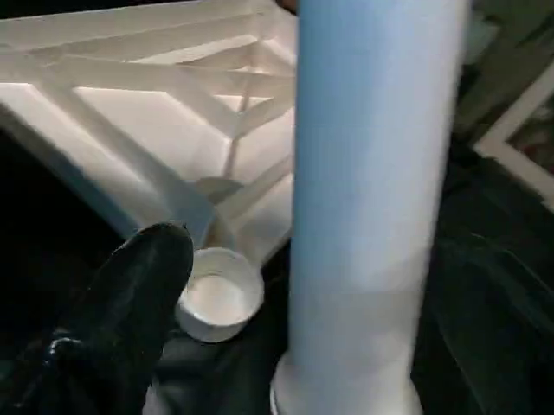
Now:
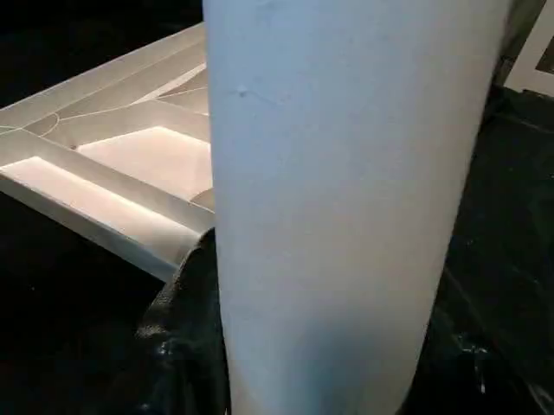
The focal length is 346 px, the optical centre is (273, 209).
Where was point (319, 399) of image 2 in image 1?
out of view
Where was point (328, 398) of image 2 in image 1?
out of view
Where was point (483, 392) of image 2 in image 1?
out of view
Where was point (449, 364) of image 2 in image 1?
out of view
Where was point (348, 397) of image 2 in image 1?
out of view
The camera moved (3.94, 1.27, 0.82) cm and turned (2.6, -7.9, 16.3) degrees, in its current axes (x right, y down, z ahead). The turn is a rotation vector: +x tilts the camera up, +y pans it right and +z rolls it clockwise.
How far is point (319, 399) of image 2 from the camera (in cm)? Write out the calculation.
In image 1: out of view, so can't triangulate
Estimated depth ≈ 6.8 cm
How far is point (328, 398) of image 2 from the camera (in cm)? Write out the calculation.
In image 1: out of view, so can't triangulate
Estimated depth ≈ 6.8 cm
